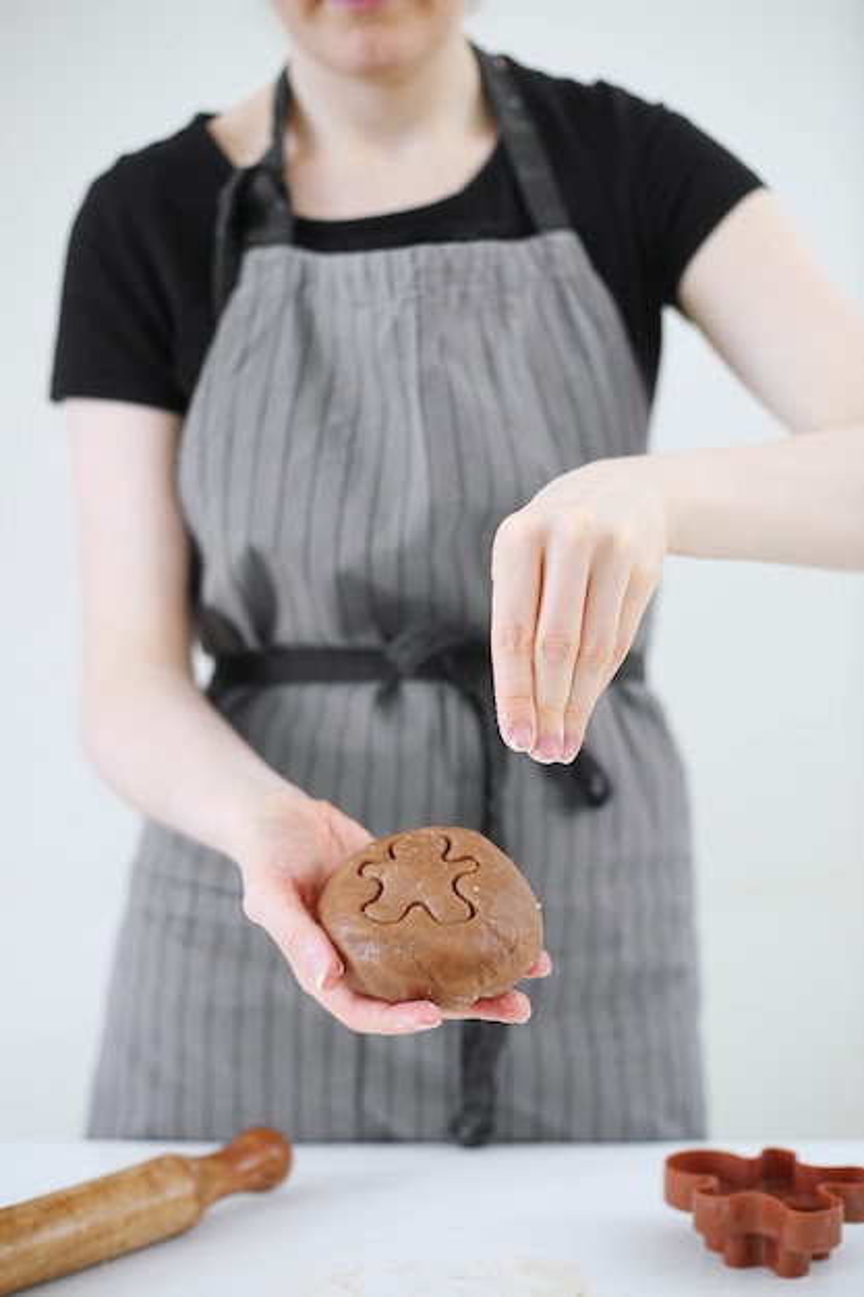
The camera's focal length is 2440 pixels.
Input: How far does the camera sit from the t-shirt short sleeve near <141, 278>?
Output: 1.50 m
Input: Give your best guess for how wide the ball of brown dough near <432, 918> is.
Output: 0.11 m
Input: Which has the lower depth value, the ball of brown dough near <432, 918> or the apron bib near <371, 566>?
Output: the ball of brown dough
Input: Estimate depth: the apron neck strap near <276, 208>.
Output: 1.50 m
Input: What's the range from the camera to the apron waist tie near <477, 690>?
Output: 1.45 m
